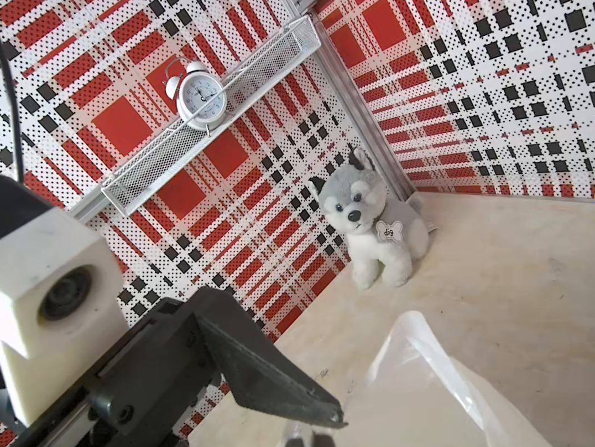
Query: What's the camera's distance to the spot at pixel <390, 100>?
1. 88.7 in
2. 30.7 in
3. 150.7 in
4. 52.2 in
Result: 2
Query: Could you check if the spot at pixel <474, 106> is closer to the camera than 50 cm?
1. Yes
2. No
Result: 2
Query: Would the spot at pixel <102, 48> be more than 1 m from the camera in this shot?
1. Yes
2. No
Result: 2
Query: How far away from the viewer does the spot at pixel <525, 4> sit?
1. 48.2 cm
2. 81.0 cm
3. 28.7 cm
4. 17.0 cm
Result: 1
